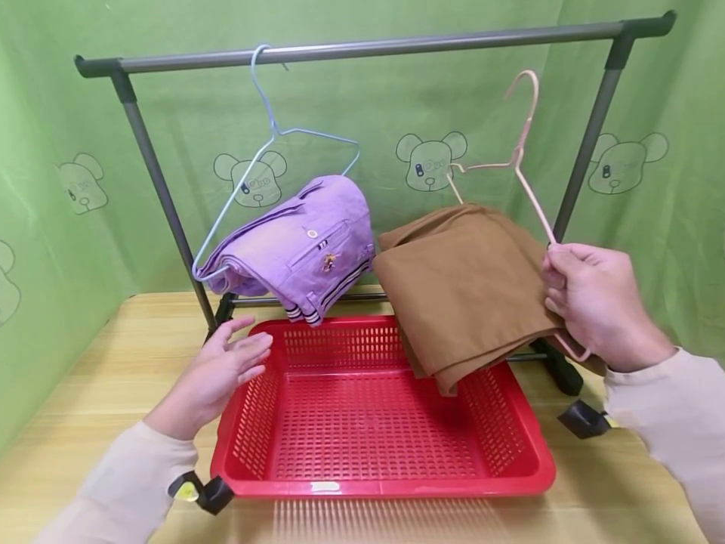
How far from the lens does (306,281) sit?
0.475m

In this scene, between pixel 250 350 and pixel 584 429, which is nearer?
pixel 584 429

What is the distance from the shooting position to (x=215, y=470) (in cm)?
36.2

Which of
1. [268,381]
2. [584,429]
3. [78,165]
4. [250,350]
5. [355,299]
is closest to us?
[584,429]

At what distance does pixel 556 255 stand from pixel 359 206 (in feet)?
1.035

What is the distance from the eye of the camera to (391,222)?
733 mm

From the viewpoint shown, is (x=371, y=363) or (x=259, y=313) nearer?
(x=371, y=363)

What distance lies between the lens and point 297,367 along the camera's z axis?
58.6 cm

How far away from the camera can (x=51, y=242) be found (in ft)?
1.598

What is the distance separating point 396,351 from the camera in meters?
0.592

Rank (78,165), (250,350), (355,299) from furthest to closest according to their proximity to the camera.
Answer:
(355,299), (78,165), (250,350)

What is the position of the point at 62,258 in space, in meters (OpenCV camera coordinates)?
(-0.451, -0.022, 0.513)

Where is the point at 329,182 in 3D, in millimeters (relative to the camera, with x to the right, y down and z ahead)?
(-53, -156, 569)

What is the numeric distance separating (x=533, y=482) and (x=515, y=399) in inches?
3.84

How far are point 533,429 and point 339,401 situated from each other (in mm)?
259

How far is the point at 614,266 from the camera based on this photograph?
0.314 m

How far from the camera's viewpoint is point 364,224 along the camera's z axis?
1.921 ft

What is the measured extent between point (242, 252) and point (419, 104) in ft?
1.310

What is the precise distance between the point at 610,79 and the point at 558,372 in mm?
433

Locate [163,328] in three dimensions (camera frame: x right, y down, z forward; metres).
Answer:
(-0.404, 0.127, 0.708)

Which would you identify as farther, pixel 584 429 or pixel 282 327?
pixel 282 327

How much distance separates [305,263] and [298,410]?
24.6 cm

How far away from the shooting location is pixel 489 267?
0.443 meters
